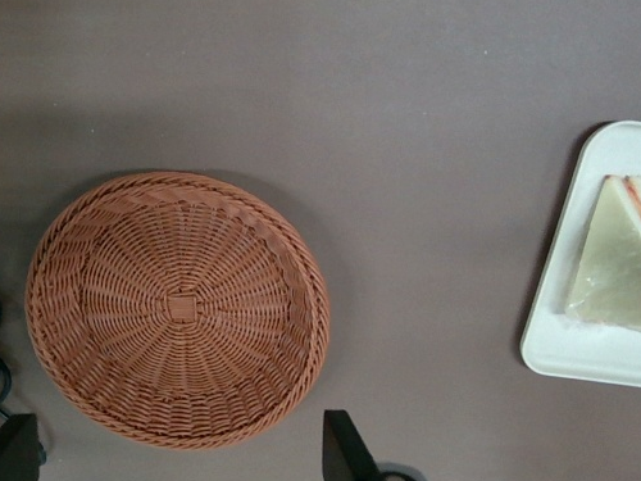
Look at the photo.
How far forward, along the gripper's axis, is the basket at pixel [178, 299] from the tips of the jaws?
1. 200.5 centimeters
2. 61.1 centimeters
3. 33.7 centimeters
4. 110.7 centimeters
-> 3
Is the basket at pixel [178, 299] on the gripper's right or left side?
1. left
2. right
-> 1
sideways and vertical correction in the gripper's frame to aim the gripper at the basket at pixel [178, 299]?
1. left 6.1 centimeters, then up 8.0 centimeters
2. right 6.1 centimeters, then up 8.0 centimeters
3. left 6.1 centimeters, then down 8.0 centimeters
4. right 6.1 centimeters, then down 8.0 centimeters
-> 3
